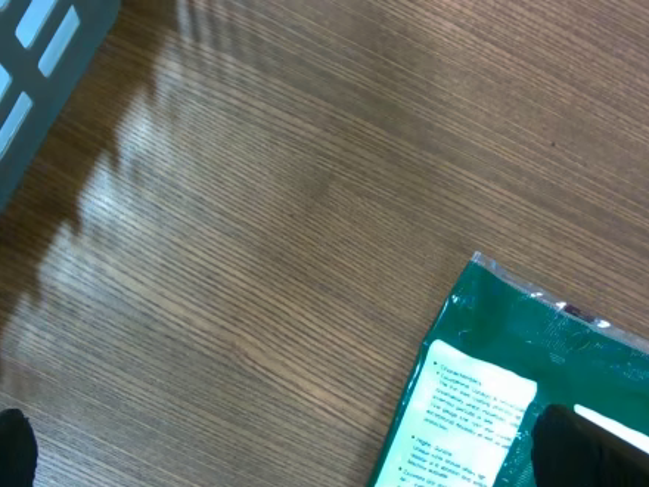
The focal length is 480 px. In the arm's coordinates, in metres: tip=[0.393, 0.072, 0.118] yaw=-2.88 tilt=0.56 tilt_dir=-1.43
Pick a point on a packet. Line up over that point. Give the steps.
Packet: pixel (516, 354)
Going straight down, the gripper lands at: (261, 366)
Gap right in the picture ~ 0.122 m
Gap up in the picture ~ 0.006 m
Picture right, in the arm's axes = (cos(yaw), sin(yaw)) = (cos(-2.88), sin(-2.88)) = (-0.966, -0.259)
Picture up, in the arm's axes = (-sin(yaw), cos(yaw)) = (0.259, -0.966)
Move = gap right * picture right + gap up * picture up = 0.122 * (-0.966, -0.259) + 0.006 * (0.259, -0.966) = (-0.116, -0.037) m
Goal = tip + move = (0.393, 0.072) + (-0.116, -0.037) = (0.277, 0.035) m
Length of the move = sqrt((-0.116)**2 + (-0.037)**2) = 0.122 m
Lined up before the move (within 0.02 m)? 0.122 >= 0.02, so no
